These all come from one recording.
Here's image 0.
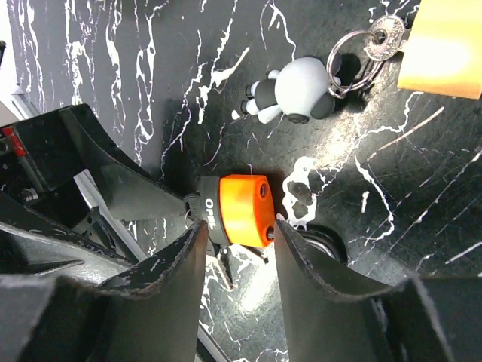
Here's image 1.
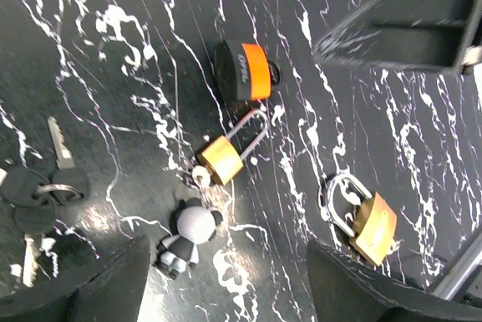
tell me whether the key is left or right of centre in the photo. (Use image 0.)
right
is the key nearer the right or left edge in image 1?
left
